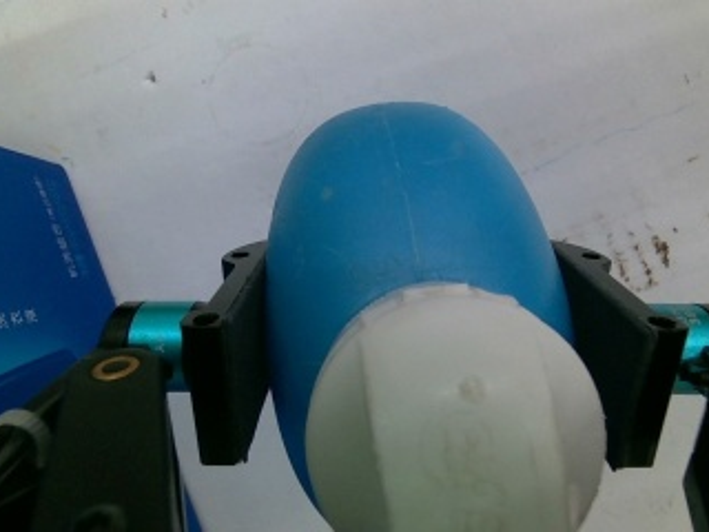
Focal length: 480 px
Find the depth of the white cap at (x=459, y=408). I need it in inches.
roughly 2.1 in

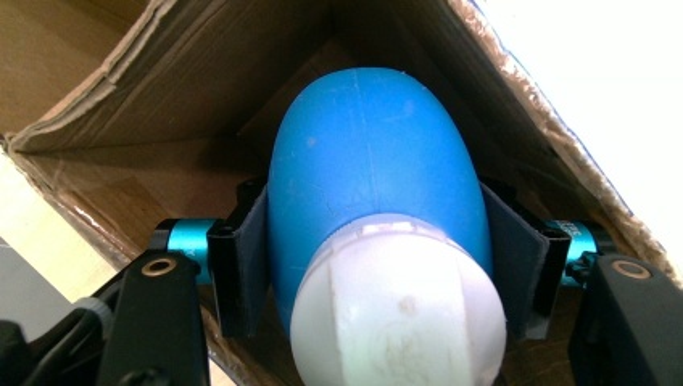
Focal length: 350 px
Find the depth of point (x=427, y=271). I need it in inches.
roughly 2.3 in

